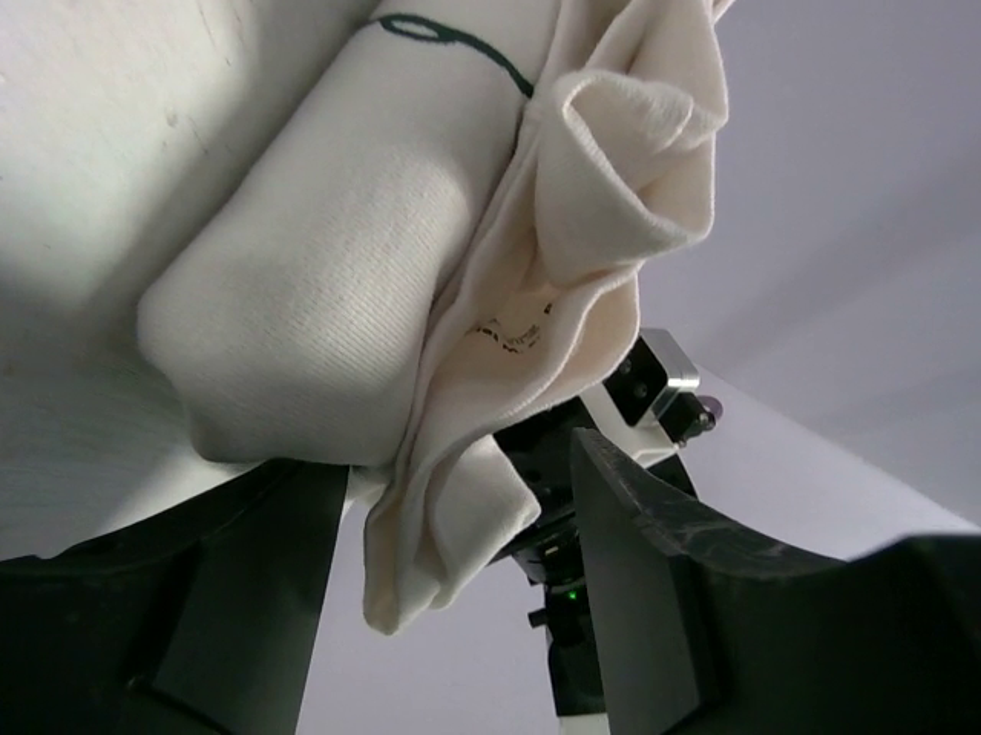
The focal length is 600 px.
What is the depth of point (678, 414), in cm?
31.1
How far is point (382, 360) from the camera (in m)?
0.09
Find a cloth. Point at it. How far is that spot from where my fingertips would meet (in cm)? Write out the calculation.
Where the fingertips would meet: at (457, 441), depth ≈ 14.9 cm
Cloth: at (529, 320), depth ≈ 11.3 cm
Forward = object depth - fingertip depth = 11.3 - 14.9 = -3.6 cm
Right of the fingertips ≈ 1.5 cm
Down from the fingertips ≈ -2.7 cm
Total distance = sqrt(forward^2 + right^2 + down^2) = sqrt((-3.6)^2 + 1.5^2 + (-2.7)^2) = 4.7 cm
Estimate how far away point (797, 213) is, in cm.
54.5
